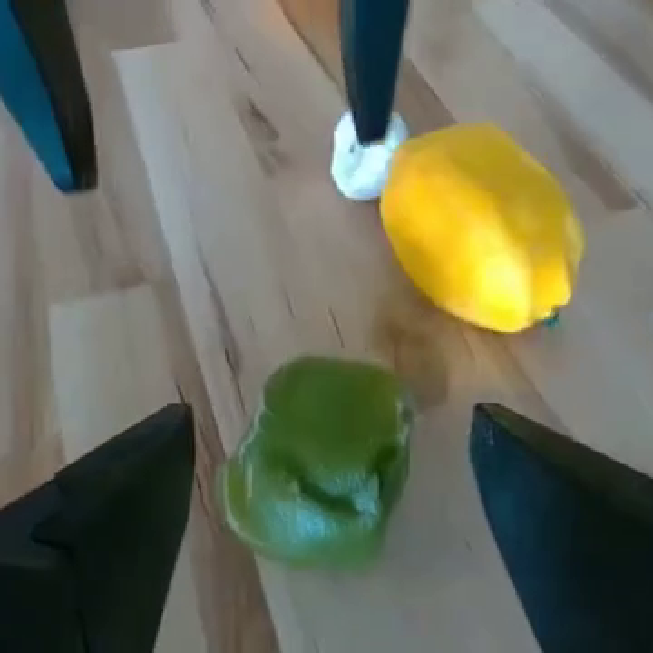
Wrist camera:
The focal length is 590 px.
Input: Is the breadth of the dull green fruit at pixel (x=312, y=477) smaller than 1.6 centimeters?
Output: no
